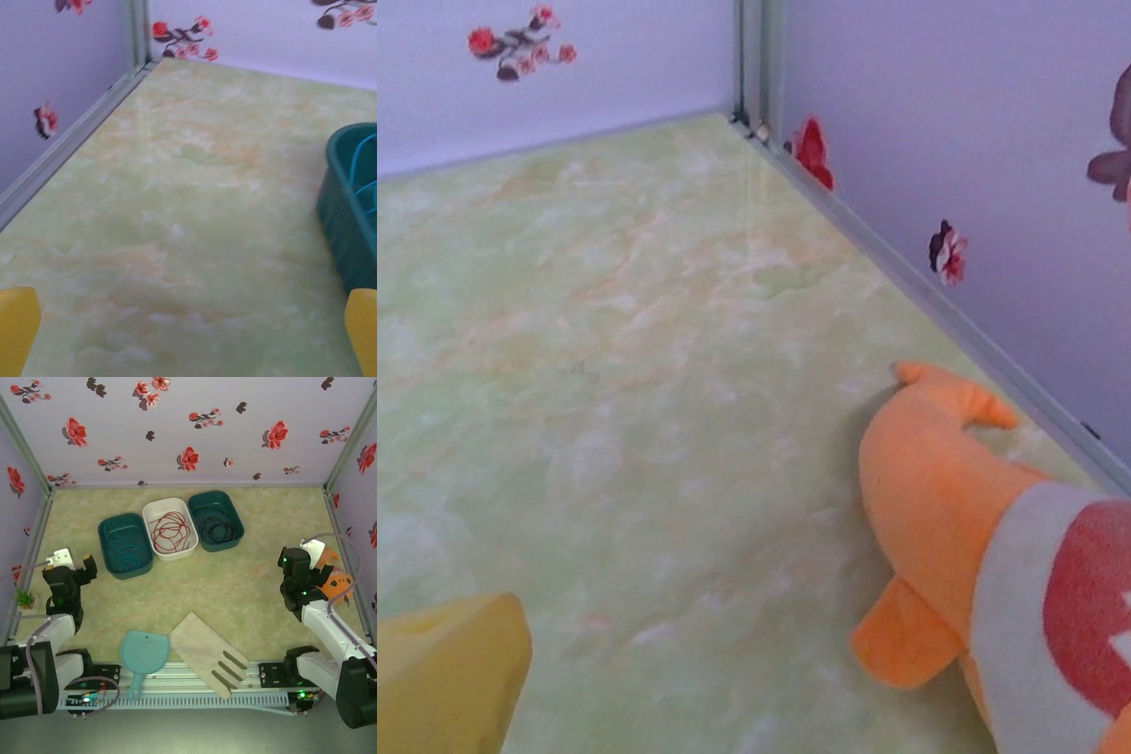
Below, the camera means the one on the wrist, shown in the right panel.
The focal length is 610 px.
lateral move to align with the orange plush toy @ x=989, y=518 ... Right 5.2 centimeters.
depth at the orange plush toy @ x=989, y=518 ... 19.5 centimeters.
